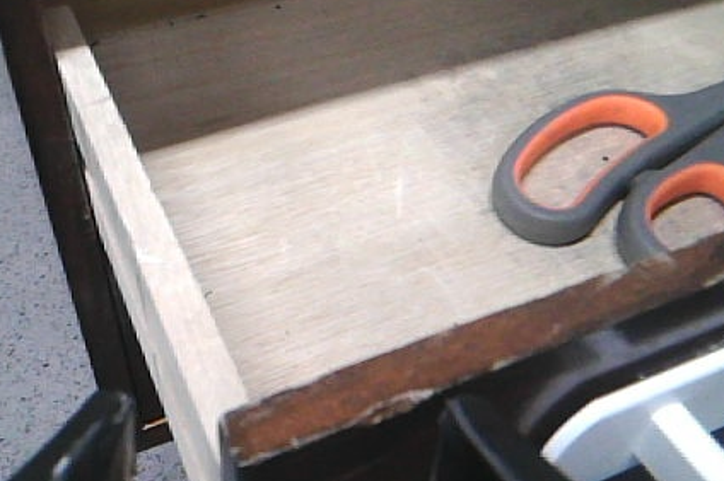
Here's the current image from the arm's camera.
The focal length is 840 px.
(1) How far should the end effector advance along its axis to be level with the drawer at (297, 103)?
(a) 54.1 cm (b) 18.0 cm (c) 25.9 cm (d) 37.5 cm
Solution: b
(2) how far should the hand go to the side and up or down to be in front of the drawer
Solution: 0.7 cm to the right, 0.8 cm up
(3) L/R offset to the scissors from the tips?
(a) 13.4 cm to the left (b) 13.4 cm to the right
Solution: b
(4) How far into the scene is the scissors, counting from the camera?
(a) 17.6 cm (b) 26.5 cm
Solution: b
